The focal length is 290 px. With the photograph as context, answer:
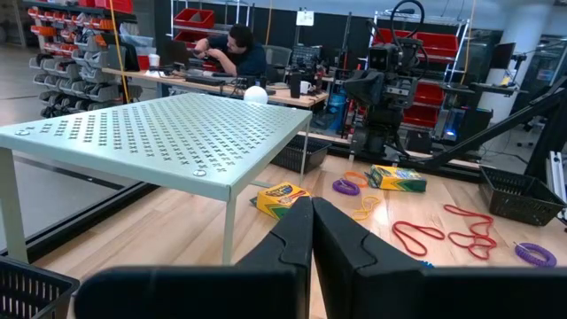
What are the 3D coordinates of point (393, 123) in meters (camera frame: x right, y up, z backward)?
(0.260, 0.093, -0.691)

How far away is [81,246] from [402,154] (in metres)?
0.697

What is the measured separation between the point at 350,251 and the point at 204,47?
2568mm

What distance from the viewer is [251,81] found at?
2143mm

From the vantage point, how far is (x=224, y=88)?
1.975 metres

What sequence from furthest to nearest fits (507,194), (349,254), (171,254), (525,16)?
(525,16) → (507,194) → (171,254) → (349,254)

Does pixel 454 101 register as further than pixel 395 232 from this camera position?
Yes

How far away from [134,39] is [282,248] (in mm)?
2806

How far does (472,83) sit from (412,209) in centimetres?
353.7

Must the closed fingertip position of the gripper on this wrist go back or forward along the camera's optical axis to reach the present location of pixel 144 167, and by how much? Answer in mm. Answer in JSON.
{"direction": "forward", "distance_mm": 98}

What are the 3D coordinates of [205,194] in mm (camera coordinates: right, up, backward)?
(-56, -22, -200)

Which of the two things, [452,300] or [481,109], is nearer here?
[452,300]

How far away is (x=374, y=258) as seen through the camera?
0.061m

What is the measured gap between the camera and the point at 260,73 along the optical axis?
7.781 ft

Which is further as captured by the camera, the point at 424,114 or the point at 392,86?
the point at 424,114

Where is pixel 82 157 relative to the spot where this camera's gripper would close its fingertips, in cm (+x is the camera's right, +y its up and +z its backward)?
(-16.7, 2.3, -11.1)

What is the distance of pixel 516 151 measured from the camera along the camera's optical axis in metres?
3.434

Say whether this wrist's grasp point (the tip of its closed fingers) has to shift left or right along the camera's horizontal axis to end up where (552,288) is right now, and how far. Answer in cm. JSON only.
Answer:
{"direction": "right", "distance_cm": 2.3}

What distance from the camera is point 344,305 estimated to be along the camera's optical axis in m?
0.068

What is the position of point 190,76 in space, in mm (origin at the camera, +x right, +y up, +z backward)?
(-716, 647, -2163)

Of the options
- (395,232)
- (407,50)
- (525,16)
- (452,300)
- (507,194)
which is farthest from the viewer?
(525,16)

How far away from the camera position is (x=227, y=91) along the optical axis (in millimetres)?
1951

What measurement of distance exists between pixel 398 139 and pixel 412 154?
0.111 metres

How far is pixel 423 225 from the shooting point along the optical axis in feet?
1.552

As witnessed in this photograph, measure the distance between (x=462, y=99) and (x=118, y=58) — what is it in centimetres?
372.3

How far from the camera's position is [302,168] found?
1.830ft

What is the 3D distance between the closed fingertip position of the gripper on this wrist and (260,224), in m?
0.326
